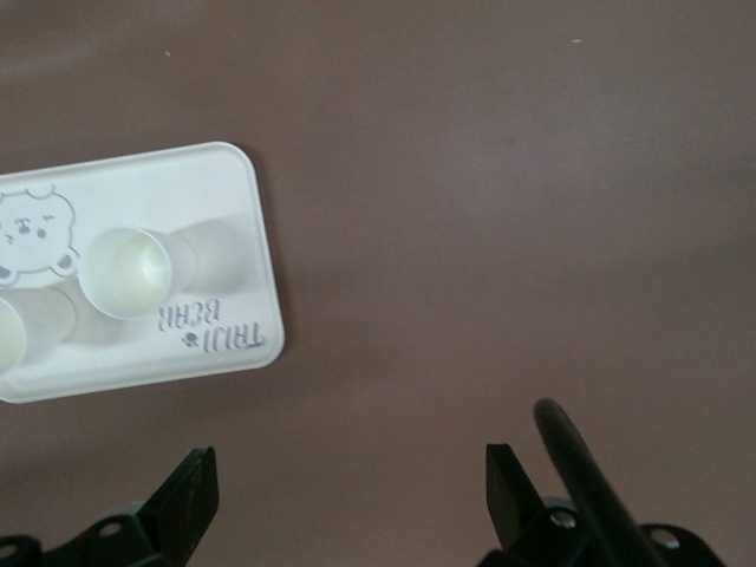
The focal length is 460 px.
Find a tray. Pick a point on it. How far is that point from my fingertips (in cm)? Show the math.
Where the fingertips would meet: at (350, 451), depth: about 16.4 cm
Tray: at (226, 190), depth: about 43.9 cm
Ahead = object depth - fingertip depth = 43.9 - 16.4 = 27.5 cm
Right of the fingertips: about -13.8 cm
Down from the fingertips: about -15.1 cm
Straight-line distance = sqrt(ahead^2 + right^2 + down^2) = sqrt(27.5^2 + (-13.8)^2 + (-15.1)^2) = 34.3 cm
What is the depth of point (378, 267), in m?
0.454
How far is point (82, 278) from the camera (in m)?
0.368
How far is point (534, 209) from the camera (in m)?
0.447
